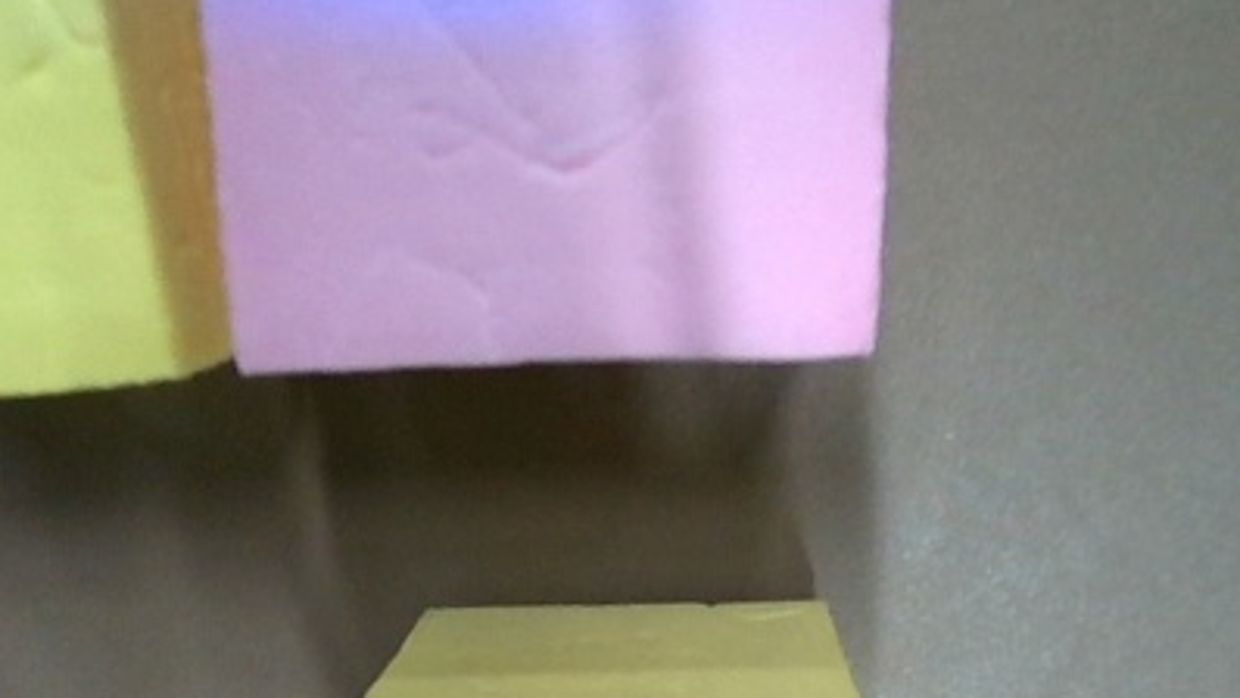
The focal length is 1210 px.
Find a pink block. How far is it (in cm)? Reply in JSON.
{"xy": [549, 1], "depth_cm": 10.8}
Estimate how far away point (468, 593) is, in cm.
18.3
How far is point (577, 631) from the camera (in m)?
0.168
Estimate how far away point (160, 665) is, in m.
0.186
